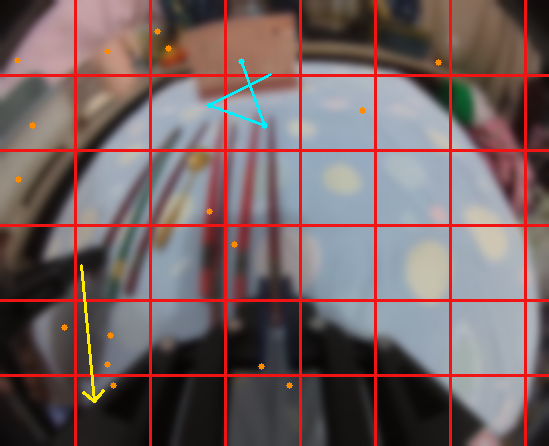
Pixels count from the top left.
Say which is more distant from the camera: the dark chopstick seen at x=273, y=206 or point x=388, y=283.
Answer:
the dark chopstick seen at x=273, y=206
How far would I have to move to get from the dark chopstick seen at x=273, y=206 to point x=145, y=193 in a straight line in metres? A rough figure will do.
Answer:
0.14 m
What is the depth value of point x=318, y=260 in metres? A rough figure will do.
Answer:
0.14 m
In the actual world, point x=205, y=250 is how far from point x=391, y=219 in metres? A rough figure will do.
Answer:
0.15 m
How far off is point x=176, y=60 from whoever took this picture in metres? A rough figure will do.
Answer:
0.62 m
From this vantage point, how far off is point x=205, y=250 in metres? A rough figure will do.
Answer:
0.15 m
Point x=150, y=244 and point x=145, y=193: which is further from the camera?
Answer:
point x=145, y=193
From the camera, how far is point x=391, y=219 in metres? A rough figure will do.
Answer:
0.15 m
